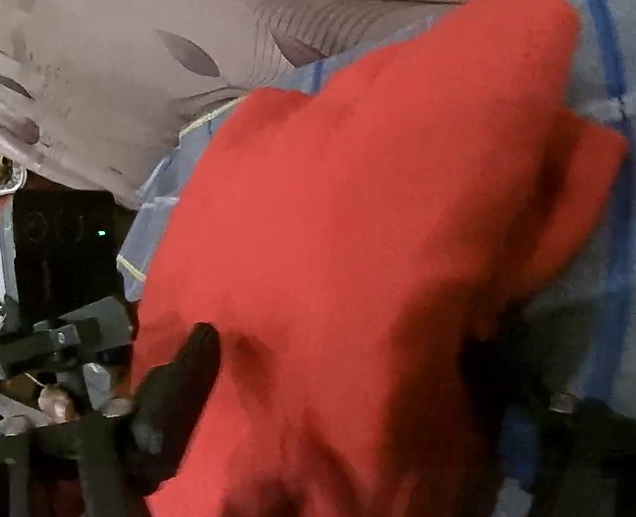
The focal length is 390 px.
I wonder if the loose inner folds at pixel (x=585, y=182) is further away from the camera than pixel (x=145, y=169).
no
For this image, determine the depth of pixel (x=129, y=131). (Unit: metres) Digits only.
0.596
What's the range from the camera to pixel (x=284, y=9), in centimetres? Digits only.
24.2
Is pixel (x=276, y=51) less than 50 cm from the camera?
yes
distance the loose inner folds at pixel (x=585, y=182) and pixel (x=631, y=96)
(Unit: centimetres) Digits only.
4.4
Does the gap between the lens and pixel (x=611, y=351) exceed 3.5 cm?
yes
